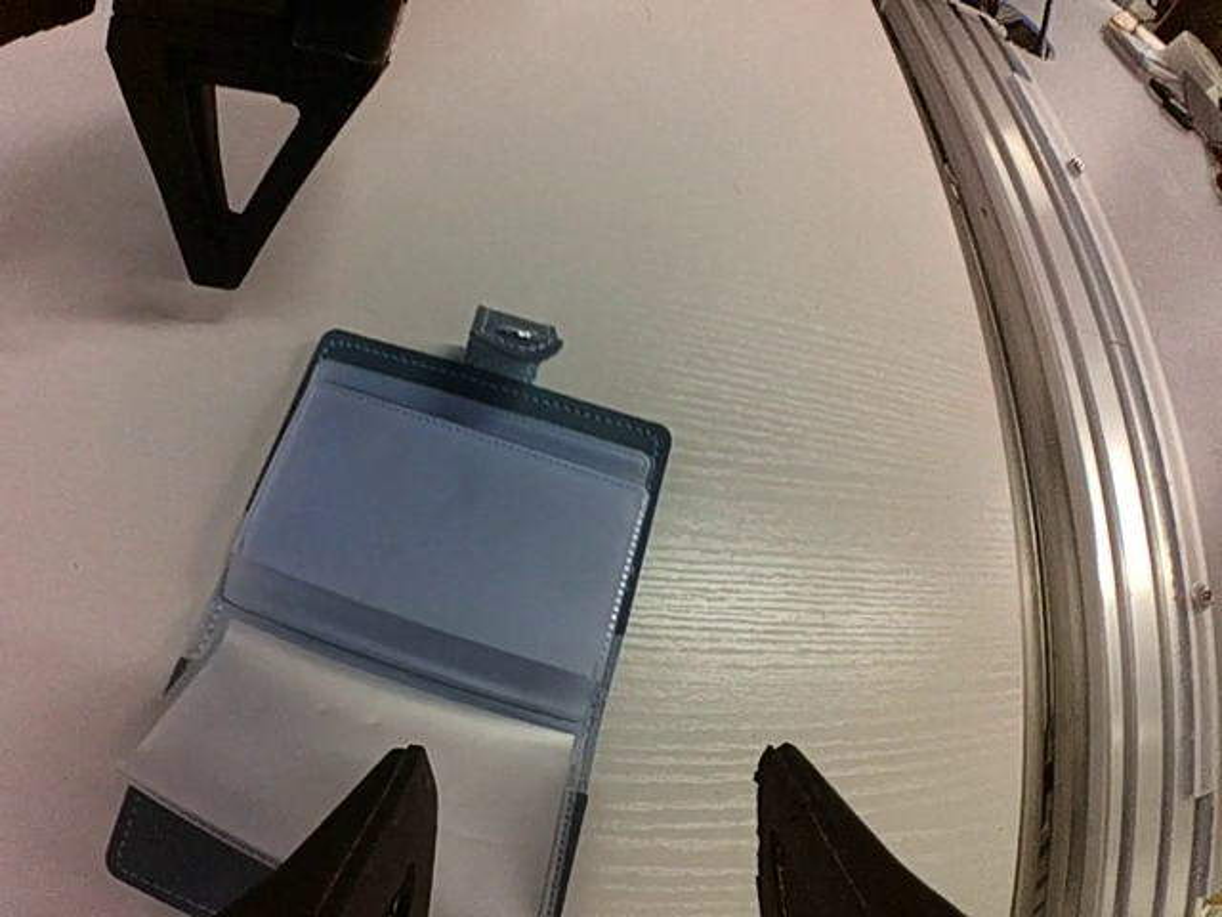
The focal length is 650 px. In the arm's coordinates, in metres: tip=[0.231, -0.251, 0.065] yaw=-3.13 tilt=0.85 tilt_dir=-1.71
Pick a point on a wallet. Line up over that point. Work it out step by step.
Wallet: pixel (426, 587)
Going straight down, the gripper lands at: (551, 756)
Error right in the picture ≈ -0.032 m
Error up in the picture ≈ 0.040 m
Picture right, in the arm's axes = (cos(yaw), sin(yaw)) = (cos(-3.13), sin(-3.13)) = (-1.000, -0.012)
Picture up, in the arm's axes = (-sin(yaw), cos(yaw)) = (0.012, -1.000)
Move = error right · picture right + error up · picture up = -0.032 · (-1.000, -0.012) + 0.040 · (0.012, -1.000) = (0.032, -0.040) m
New position = tip + move = (0.231, -0.251) + (0.032, -0.040) = (0.263, -0.291) m
Length of the move = √(0.032² + (-0.040)²) = 0.051 m
Lined up before the move (within 0.02 m)? 0.051 ≥ 0.02, so no
